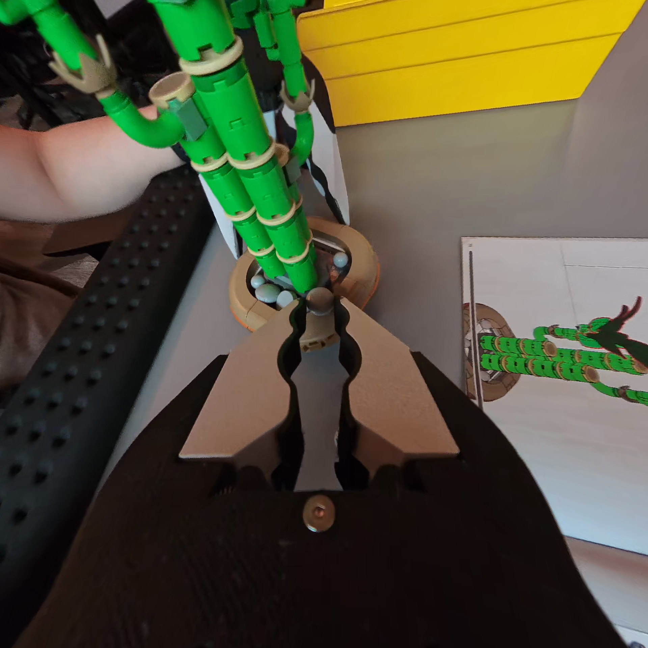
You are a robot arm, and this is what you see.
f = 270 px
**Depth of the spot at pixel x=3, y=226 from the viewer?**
~1.679 m

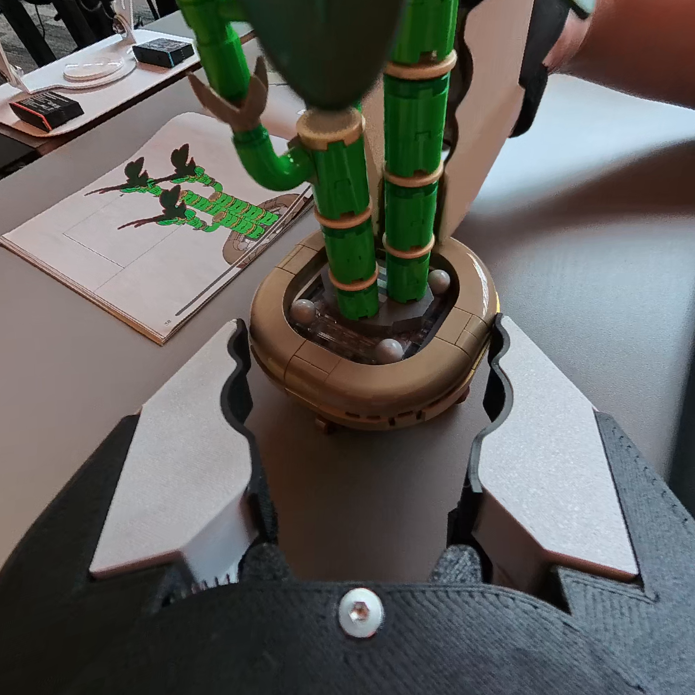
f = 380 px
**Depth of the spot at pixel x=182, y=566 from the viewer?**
~0.063 m

